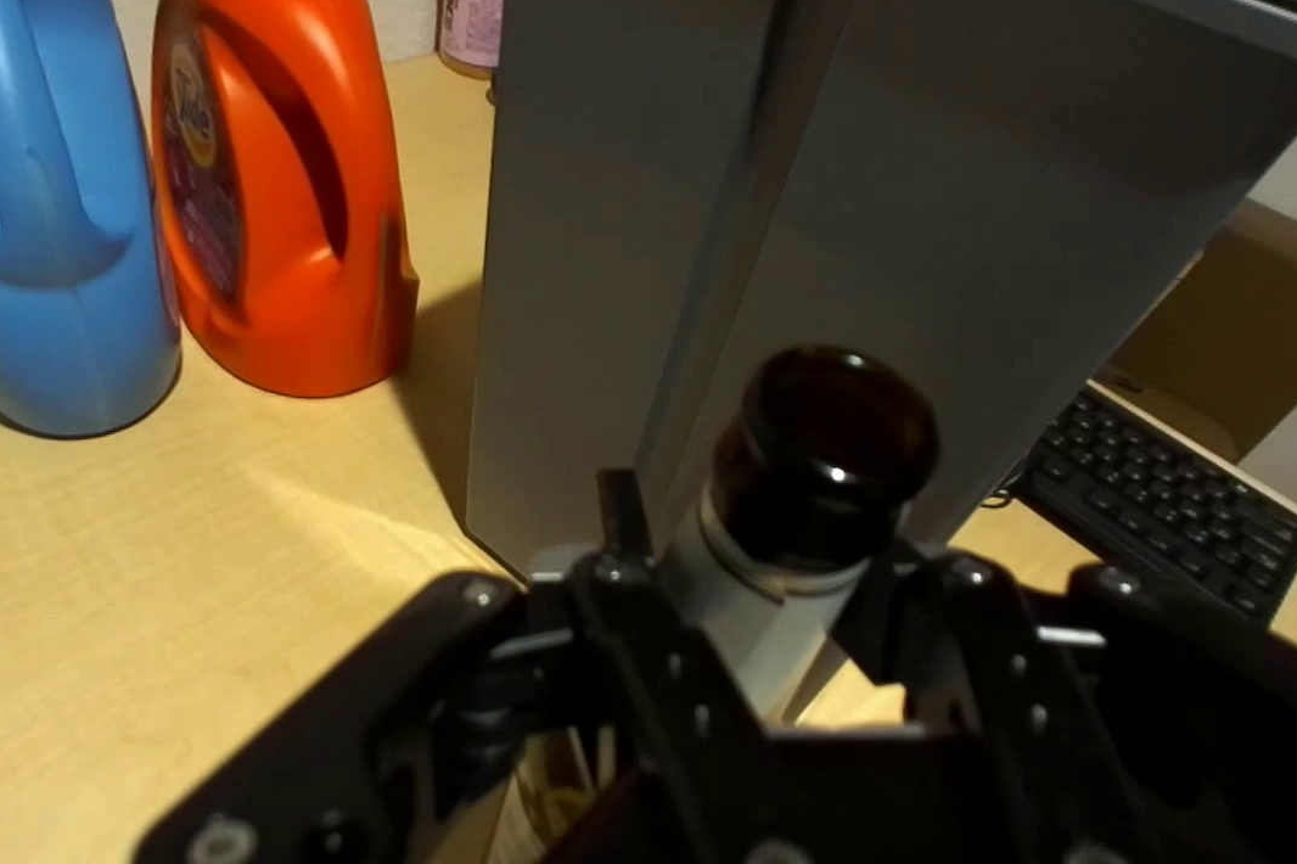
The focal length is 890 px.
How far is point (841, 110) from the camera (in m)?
0.23
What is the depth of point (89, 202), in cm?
39.6
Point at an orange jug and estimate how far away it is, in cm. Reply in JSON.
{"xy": [288, 323], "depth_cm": 49.6}
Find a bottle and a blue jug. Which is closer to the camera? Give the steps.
Bottle: pixel (799, 517), depth: about 12.0 cm
Blue jug: pixel (59, 317), depth: about 41.5 cm
Depths: 12.0 < 41.5
Answer: bottle
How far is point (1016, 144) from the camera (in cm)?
21.0
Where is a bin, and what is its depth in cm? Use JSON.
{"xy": [605, 280], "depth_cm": 31.8}
